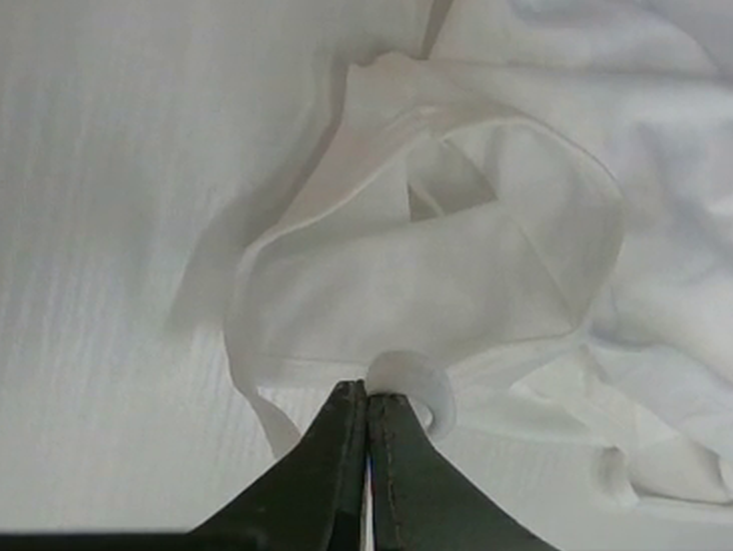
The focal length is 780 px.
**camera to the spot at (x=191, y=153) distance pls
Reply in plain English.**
201 mm or so.

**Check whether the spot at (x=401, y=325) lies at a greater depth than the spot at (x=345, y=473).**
yes

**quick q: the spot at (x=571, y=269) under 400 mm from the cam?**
yes

